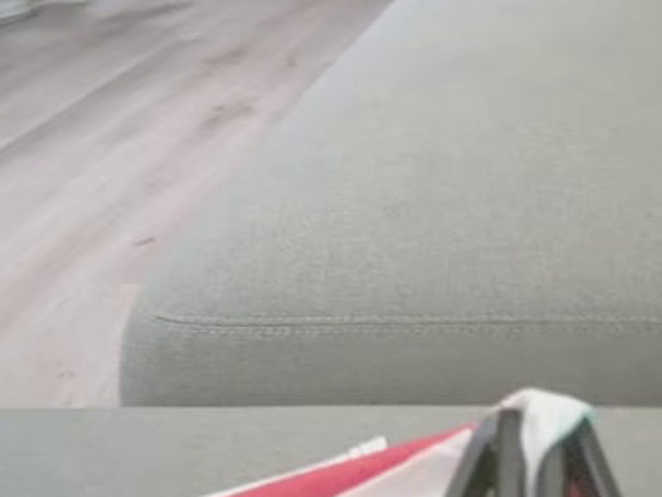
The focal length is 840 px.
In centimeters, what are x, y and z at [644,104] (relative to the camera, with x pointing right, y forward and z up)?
(29.4, 77.8, 13.9)

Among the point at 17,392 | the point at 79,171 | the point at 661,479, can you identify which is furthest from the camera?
the point at 79,171

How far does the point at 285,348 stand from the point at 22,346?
82.2cm

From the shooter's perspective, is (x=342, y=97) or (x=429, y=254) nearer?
(x=429, y=254)

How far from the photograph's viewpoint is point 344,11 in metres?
2.914

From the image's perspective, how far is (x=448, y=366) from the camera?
0.545 m

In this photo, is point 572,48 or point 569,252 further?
point 572,48

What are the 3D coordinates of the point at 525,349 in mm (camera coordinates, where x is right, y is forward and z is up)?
(124, 532, -64)

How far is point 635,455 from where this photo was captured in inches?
13.47

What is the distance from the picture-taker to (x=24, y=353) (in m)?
1.276

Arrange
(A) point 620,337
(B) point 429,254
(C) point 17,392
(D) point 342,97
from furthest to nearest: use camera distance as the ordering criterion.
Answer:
1. (C) point 17,392
2. (D) point 342,97
3. (B) point 429,254
4. (A) point 620,337

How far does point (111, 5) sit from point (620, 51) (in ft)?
9.122

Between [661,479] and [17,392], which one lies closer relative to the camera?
[661,479]

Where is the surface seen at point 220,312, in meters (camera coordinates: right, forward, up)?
(-0.073, 0.602, -0.045)

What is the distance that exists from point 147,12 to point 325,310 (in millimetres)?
2853

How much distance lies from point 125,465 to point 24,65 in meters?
2.601

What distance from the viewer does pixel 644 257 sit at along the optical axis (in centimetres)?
54.6

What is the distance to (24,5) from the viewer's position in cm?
338.8

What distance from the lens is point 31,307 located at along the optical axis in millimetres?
1398

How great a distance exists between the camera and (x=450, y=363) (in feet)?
1.788

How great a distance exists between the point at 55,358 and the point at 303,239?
0.733 metres

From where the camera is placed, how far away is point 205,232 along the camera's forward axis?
681 mm

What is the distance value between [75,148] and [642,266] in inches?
66.69
